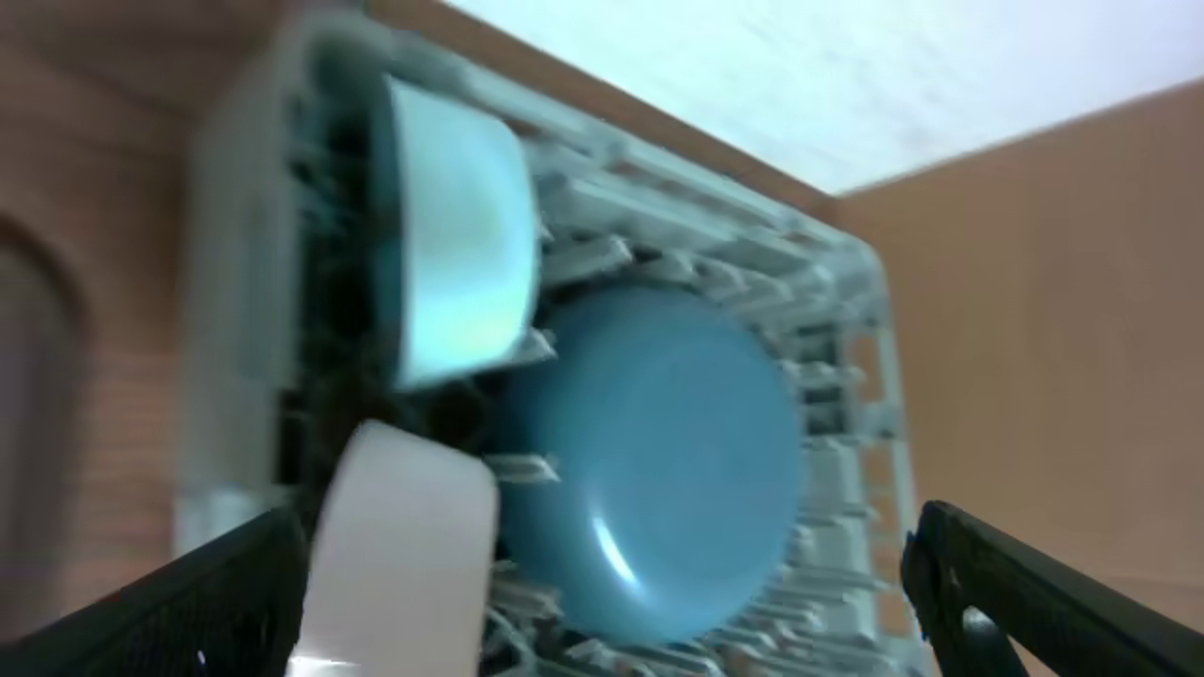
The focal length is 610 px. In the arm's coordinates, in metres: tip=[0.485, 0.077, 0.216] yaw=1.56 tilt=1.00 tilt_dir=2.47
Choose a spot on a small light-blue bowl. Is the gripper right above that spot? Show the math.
Small light-blue bowl: at (454, 234)
Where the gripper would land: (331, 540)
Gap right in the image: about 0.019 m
Gap up in the image: about 0.093 m
Image right, in the arm's axes = (cos(yaw), sin(yaw)) = (cos(1.56), sin(1.56)) = (0.011, 1.000)
Image up, in the arm's axes = (-sin(yaw), cos(yaw)) = (-1.000, 0.011)
Move = gap right * image right + gap up * image up = 0.019 * (0.011, 1.000) + 0.093 * (-1.000, 0.011) = (-0.093, 0.020) m
Goal = tip + move = (0.485, 0.077) + (-0.093, 0.020) = (0.392, 0.097) m
Distance to move = sqrt((-0.093)^2 + 0.020^2) = 0.095 m
Lined up (within 0.02 m)? 0.095 >= 0.02, so no
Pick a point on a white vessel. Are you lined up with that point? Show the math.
White vessel: at (397, 553)
Where the gripper would land: (331, 540)
Gap right in the image: about 0.019 m
Gap up in the image: about -0.004 m
Image right, in the arm's axes = (cos(yaw), sin(yaw)) = (cos(1.56), sin(1.56)) = (0.011, 1.000)
Image up, in the arm's axes = (-sin(yaw), cos(yaw)) = (-1.000, 0.011)
Move = gap right * image right + gap up * image up = 0.019 * (0.011, 1.000) + (-0.004) * (-1.000, 0.011) = (0.004, 0.019) m
Goal = tip + move = (0.485, 0.077) + (0.004, 0.019) = (0.489, 0.096) m
Distance to move = sqrt(0.004^2 + 0.019^2) = 0.019 m
Lined up (within 0.02 m)? 0.019 < 0.02, so yes
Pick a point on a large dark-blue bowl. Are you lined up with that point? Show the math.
Large dark-blue bowl: at (649, 472)
Where the gripper would land: (331, 540)
Gap right in the image: about 0.150 m
Gap up in the image: about 0.028 m
Image right, in the arm's axes = (cos(yaw), sin(yaw)) = (cos(1.56), sin(1.56)) = (0.011, 1.000)
Image up, in the arm's axes = (-sin(yaw), cos(yaw)) = (-1.000, 0.011)
Move = gap right * image right + gap up * image up = 0.150 * (0.011, 1.000) + 0.028 * (-1.000, 0.011) = (-0.026, 0.150) m
Goal = tip + move = (0.485, 0.077) + (-0.026, 0.150) = (0.459, 0.227) m
Distance to move = sqrt((-0.026)^2 + 0.150^2) = 0.152 m
Lined up (within 0.02 m)? 0.152 >= 0.02, so no
